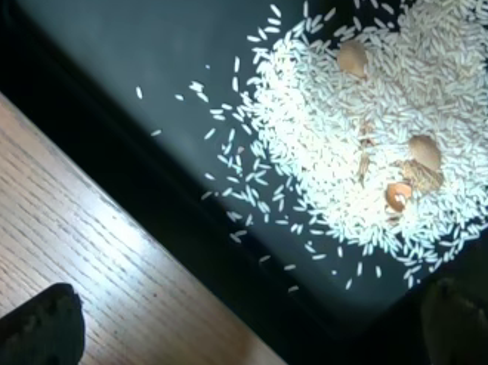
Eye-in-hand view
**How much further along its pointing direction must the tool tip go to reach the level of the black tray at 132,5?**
160 mm forward.

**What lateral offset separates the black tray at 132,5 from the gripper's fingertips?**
55 mm left or so.

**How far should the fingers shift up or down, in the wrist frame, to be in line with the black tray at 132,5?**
Should be 29 mm up.

